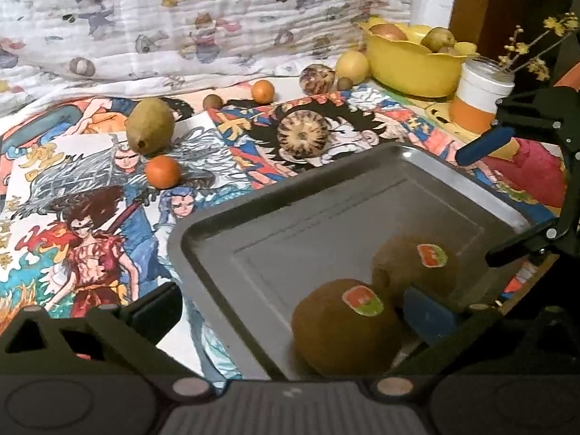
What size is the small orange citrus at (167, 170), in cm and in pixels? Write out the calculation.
Physical span ~ 3.4 cm
Endpoints: (146, 178), (180, 166)
Span in pixels = sqrt((180 - 146)**2 + (178 - 166)**2) = 36 px
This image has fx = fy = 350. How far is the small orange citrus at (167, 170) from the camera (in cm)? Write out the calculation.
Depth = focal length * physical span / span in pixels = 350 * 3.4 / 36 = 33.1 cm
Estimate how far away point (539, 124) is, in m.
0.218
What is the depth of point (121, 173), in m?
0.328
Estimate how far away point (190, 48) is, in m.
0.444
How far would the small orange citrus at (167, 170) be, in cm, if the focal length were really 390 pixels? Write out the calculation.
Depth = focal length * physical span / span in pixels = 390 * 3.4 / 36 = 36.8 cm
